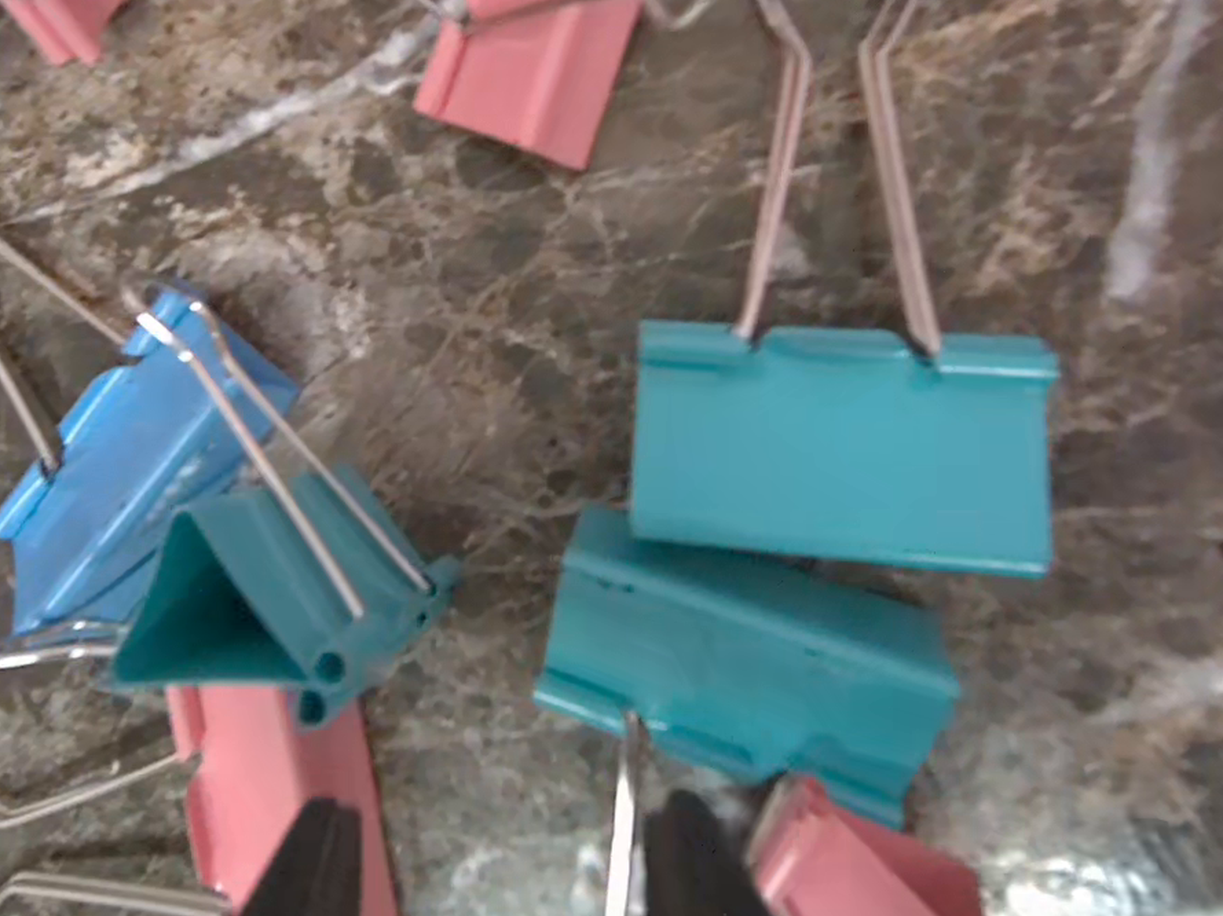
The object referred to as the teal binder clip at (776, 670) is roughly 5.1 cm long.
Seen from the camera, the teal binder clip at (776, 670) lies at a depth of 12.1 cm.
